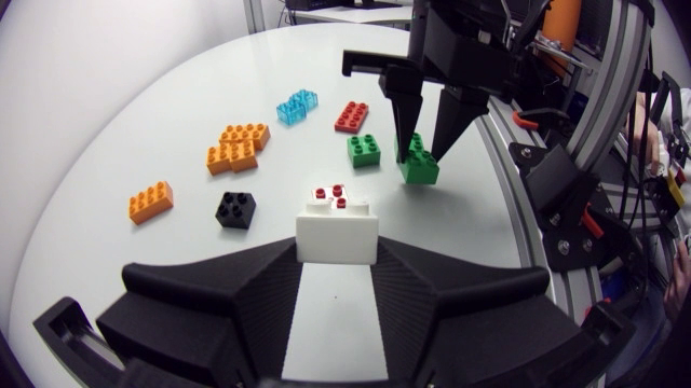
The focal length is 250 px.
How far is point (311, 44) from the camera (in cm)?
62.7
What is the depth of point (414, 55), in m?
0.169
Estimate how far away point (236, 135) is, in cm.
29.9
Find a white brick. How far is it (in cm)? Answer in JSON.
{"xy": [337, 234], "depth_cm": 9.5}
